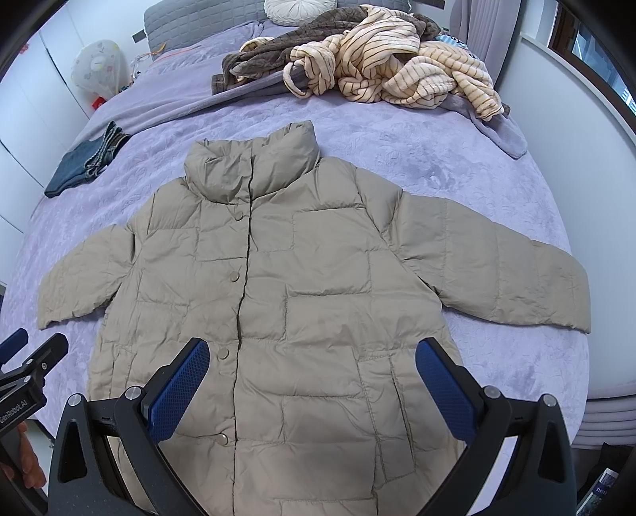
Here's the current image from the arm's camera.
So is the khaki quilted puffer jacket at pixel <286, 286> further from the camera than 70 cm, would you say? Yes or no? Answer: no
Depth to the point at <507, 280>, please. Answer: 27.2 cm
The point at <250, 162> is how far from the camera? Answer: 35.2 cm
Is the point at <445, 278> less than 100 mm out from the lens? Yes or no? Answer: no
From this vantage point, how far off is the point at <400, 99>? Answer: 44.8 cm
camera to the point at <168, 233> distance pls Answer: 35.5 cm
